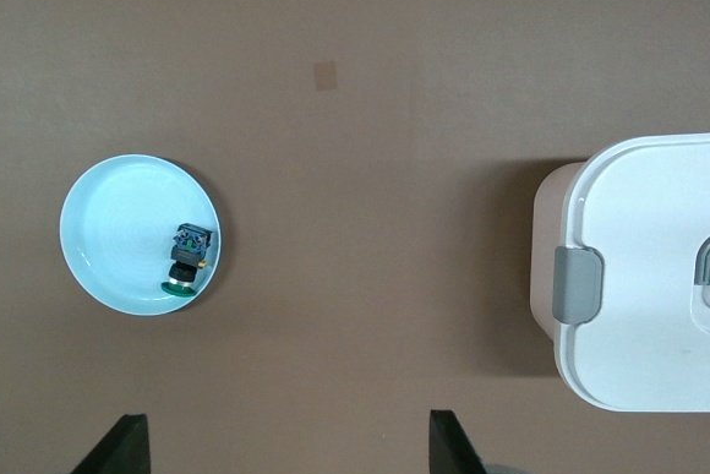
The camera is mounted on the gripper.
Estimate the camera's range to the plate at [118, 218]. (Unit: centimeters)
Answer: 54.9 cm
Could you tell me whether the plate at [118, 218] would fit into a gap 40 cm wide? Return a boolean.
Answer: true
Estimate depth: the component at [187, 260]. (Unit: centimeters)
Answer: 52.6 cm
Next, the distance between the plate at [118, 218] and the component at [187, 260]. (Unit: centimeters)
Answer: 10.3 cm
